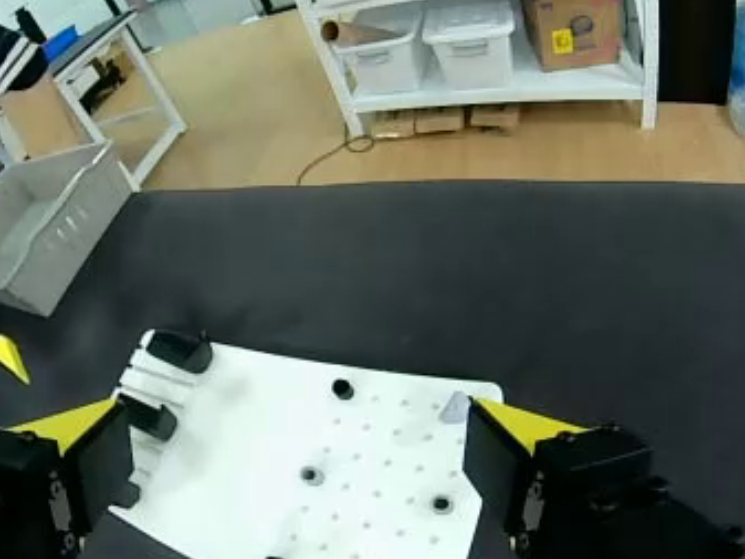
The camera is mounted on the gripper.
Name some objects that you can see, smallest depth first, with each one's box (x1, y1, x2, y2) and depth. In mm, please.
1. white metal shelf: [351, 33, 643, 115], 1256 mm
2. cardboard box: [469, 104, 522, 130], 1521 mm
3. white storage bin: [338, 9, 429, 95], 1528 mm
4. cardboard box: [416, 106, 466, 135], 1656 mm

